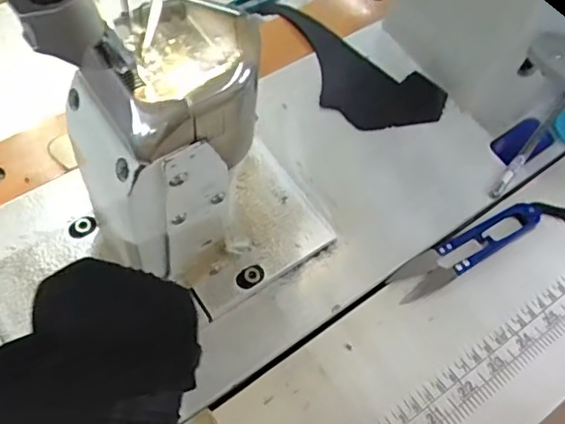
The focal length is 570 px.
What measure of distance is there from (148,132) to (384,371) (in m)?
0.216

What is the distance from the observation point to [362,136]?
0.412 meters

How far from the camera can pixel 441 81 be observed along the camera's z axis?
1.424 ft

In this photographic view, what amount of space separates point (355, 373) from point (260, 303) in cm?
7.1

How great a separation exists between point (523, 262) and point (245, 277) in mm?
182

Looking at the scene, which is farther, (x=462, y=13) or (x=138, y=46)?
(x=462, y=13)

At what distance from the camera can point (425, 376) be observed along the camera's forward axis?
0.336m

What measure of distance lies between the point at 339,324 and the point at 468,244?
0.107m

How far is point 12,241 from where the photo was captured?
0.352 m

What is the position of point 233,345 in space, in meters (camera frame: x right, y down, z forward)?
(-0.029, 0.079, 0.338)

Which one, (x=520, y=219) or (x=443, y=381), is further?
(x=520, y=219)

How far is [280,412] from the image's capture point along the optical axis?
319 millimetres

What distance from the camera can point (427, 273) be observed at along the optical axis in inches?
14.60

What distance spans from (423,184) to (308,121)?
95 millimetres

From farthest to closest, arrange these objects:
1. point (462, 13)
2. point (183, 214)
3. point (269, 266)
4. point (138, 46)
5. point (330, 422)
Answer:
point (462, 13) → point (269, 266) → point (330, 422) → point (183, 214) → point (138, 46)

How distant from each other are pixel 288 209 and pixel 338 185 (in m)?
0.043

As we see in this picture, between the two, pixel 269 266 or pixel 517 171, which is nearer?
pixel 269 266

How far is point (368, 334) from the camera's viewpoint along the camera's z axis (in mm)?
349

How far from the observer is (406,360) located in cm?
34.3

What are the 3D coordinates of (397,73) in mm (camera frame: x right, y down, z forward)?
(89, -108, 439)

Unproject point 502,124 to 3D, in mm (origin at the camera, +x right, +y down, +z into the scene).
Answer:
(167, -67, 430)

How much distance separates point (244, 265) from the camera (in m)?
0.349

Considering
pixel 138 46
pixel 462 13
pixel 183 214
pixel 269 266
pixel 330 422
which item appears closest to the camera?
pixel 138 46
